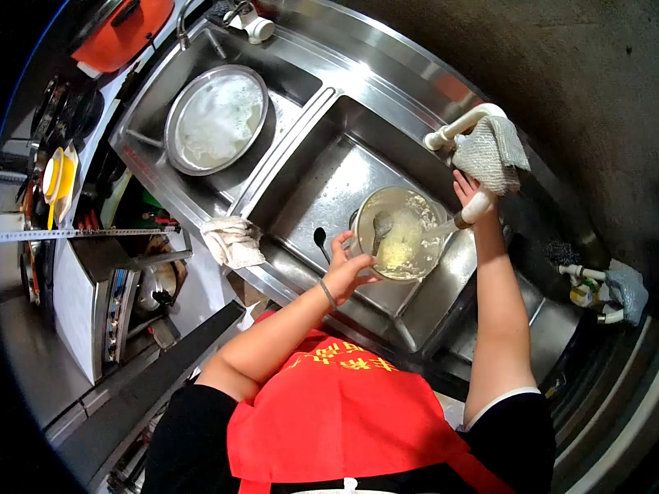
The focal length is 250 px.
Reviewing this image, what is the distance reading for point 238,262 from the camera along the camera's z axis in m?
0.528

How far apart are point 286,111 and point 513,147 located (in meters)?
0.738

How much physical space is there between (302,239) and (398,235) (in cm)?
35.1

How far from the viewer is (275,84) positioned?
2.343ft

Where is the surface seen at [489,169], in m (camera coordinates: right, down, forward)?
(0.160, -0.079, 0.210)

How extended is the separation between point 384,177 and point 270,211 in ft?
1.218

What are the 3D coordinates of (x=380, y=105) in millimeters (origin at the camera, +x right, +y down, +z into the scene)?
(105, -322, 501)

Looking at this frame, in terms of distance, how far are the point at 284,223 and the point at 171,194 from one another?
35.6cm

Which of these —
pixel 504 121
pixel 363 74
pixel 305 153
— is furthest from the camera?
pixel 305 153

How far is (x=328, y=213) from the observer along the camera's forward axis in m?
0.771

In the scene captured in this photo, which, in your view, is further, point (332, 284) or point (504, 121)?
point (332, 284)

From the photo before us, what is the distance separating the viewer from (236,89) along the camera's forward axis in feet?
2.173

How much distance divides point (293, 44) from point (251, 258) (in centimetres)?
53.4

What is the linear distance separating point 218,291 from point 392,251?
3.821 feet

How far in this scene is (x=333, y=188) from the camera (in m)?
0.761

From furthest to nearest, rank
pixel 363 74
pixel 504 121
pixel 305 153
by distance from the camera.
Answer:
pixel 305 153 > pixel 363 74 > pixel 504 121

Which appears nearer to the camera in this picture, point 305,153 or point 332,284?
point 332,284

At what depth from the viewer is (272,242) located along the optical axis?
0.775 metres

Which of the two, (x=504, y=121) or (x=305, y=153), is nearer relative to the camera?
(x=504, y=121)

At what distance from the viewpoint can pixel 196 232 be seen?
21.40 inches

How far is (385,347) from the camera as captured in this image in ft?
1.808

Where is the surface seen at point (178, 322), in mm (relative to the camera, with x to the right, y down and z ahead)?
(-1020, 501, 1401)

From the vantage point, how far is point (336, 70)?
48.8 cm
